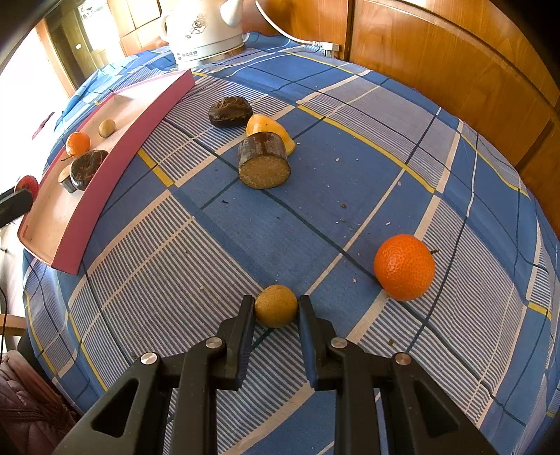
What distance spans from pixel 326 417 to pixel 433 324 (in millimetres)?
93

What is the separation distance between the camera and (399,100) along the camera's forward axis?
0.211 m

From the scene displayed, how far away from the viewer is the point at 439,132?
0.608ft

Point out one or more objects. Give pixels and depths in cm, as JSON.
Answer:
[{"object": "small tan fruit", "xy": [275, 305], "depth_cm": 10.7}, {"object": "orange", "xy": [404, 268], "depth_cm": 9.9}, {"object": "tabletop", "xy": [350, 168], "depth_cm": 16.3}]

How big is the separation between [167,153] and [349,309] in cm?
20.5

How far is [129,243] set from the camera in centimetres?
14.1

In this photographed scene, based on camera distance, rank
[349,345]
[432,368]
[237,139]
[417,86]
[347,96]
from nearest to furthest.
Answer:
[349,345] < [432,368] < [237,139] < [347,96] < [417,86]

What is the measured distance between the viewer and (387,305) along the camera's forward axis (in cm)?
12.0

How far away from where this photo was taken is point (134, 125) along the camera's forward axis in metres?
0.162

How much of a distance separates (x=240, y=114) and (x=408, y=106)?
0.741ft

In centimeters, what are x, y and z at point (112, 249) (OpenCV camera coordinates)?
(-13.3, 0.4, 13.9)

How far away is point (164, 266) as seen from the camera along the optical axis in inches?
5.27

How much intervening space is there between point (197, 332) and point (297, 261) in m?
0.077

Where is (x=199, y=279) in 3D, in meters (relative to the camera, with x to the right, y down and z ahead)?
(-0.049, 0.023, 0.130)

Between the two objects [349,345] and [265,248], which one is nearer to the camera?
[349,345]

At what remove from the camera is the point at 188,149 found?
0.586ft

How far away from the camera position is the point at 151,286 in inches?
5.04

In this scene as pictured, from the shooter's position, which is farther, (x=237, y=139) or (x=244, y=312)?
(x=237, y=139)
